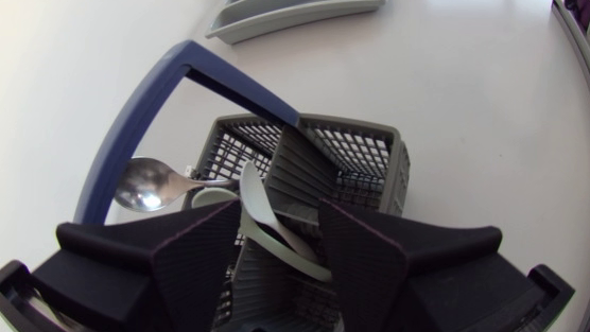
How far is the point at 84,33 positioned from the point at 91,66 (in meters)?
0.093

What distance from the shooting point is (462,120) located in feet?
0.660

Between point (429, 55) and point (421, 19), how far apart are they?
2.74 inches

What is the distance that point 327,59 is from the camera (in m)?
0.310

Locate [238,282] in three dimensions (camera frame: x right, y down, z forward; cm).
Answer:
(-3.5, 7.7, 14.1)

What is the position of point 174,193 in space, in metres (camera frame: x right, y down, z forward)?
(-0.091, 0.023, 0.166)

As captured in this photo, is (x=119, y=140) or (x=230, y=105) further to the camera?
(x=230, y=105)

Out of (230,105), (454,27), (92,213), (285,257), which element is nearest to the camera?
(92,213)

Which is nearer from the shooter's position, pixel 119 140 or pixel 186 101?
pixel 119 140

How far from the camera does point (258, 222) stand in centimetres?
13.8

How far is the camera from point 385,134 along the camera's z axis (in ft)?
0.403

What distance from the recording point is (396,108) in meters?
0.242

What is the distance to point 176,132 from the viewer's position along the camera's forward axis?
447 millimetres

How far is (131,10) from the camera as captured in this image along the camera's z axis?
0.438 metres

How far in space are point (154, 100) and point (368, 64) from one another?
27.0cm

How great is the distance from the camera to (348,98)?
27.6 cm

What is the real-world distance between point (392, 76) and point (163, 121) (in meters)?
0.483

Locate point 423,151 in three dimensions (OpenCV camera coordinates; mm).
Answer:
(129, -12, 215)

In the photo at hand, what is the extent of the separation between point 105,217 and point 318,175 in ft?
0.531

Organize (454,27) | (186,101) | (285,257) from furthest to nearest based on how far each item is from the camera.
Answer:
(186,101) > (454,27) > (285,257)

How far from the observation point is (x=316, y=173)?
0.197m

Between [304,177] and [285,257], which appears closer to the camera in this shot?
[285,257]
